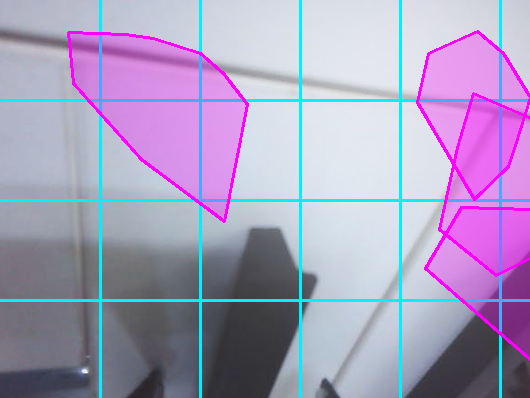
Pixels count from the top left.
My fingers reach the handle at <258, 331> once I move 0.006 m right, 0.022 m up and 0.005 m back.
